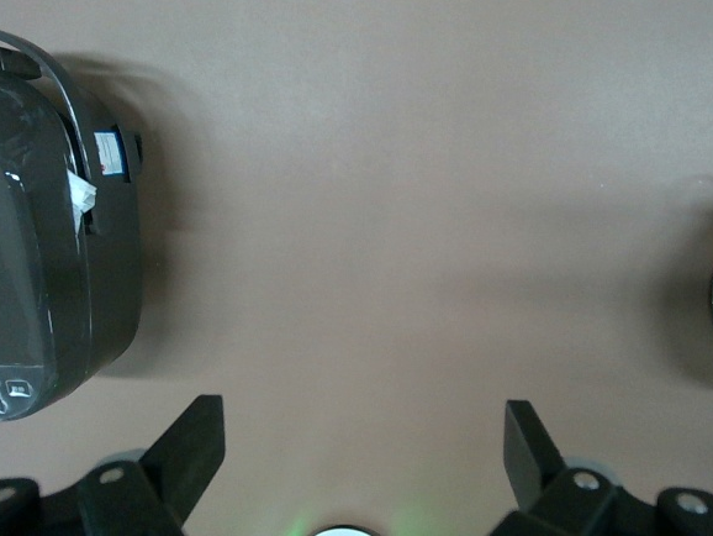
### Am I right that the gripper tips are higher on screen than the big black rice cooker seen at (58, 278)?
No.

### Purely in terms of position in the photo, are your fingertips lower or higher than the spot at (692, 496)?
The fingertips are higher in the photo.

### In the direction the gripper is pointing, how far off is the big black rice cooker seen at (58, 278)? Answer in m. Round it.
The approach depth from the fingertips to the big black rice cooker seen at (58, 278) is about 0.29 metres.

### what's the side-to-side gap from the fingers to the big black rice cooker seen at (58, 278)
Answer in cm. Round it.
Centering the tool tip on the big black rice cooker seen at (58, 278) calls for a sideways translation of 31 centimetres left.

